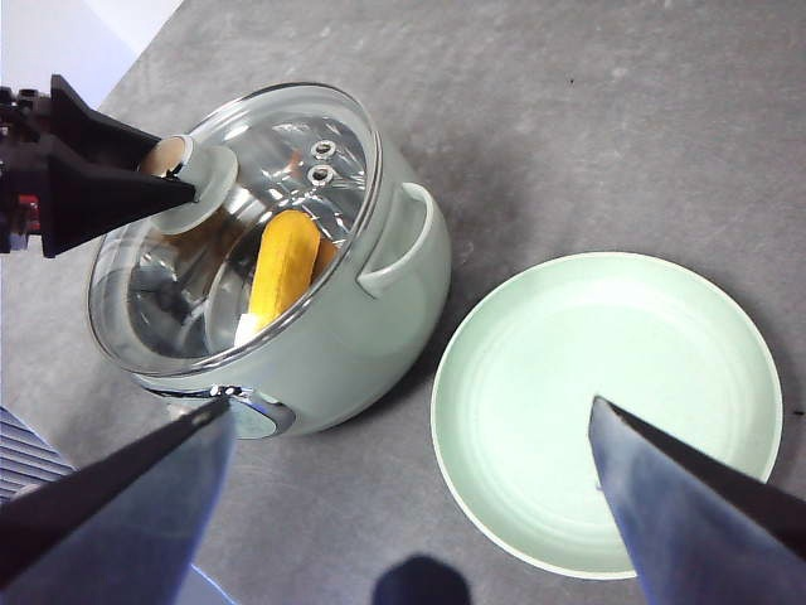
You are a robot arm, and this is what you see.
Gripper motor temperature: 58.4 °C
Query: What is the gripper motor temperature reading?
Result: The gripper motor temperature is 58.4 °C.
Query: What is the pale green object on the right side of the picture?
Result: An empty plate
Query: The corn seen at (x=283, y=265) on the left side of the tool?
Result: Yes.
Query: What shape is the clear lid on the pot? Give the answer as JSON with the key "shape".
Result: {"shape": "round"}
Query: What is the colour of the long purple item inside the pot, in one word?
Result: Yellow
